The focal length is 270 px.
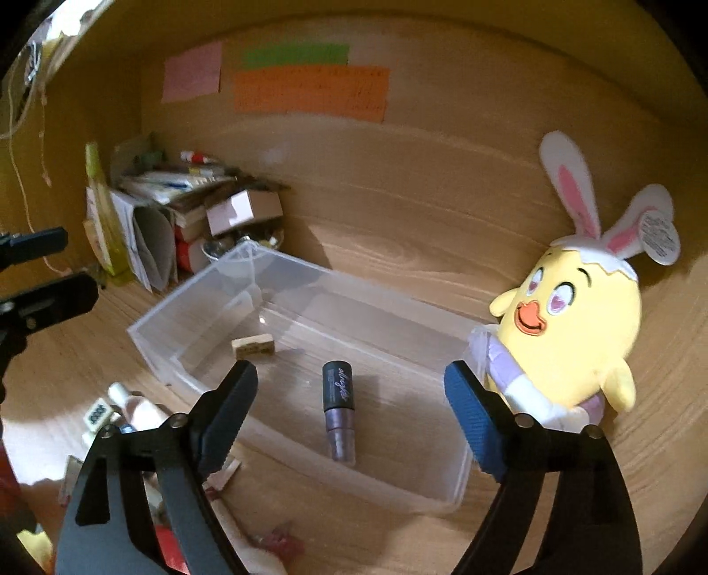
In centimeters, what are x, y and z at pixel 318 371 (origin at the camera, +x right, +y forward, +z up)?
(-2.9, 25.7, -7.5)

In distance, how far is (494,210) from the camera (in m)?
0.258

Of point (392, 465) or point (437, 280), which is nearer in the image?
point (392, 465)

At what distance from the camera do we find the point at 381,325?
0.267 meters

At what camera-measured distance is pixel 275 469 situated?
17.7 centimetres

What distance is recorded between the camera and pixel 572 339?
0.503 feet

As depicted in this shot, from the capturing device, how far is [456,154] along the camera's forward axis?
0.241m

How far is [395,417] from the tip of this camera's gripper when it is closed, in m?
0.128

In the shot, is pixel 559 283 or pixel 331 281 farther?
pixel 331 281

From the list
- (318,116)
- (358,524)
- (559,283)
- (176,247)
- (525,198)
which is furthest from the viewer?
(176,247)

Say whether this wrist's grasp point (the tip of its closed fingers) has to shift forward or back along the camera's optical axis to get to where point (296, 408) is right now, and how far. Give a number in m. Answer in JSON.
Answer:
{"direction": "forward", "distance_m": 0.093}

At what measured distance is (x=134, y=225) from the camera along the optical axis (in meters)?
0.237

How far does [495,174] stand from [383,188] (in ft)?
0.418

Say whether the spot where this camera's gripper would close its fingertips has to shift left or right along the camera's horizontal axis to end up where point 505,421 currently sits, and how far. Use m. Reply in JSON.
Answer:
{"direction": "right", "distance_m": 0.047}

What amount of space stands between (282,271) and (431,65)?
0.271 metres

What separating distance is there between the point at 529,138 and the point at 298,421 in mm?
350

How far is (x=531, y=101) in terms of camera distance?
17.3 cm

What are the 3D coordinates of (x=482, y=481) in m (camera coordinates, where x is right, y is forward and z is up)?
(0.116, 0.174, -0.163)

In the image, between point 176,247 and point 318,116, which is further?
point 176,247

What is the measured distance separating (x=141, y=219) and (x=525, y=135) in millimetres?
433

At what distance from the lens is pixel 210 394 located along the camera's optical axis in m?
0.080

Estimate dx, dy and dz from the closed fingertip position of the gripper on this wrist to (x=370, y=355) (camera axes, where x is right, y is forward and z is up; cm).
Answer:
(2.1, 15.0, -2.8)

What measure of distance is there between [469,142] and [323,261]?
243mm

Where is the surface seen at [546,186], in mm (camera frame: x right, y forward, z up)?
(209, 217, 114)

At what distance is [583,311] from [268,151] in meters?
0.381

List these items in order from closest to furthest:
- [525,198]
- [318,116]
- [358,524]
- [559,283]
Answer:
[358,524]
[559,283]
[525,198]
[318,116]

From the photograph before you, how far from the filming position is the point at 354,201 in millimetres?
315
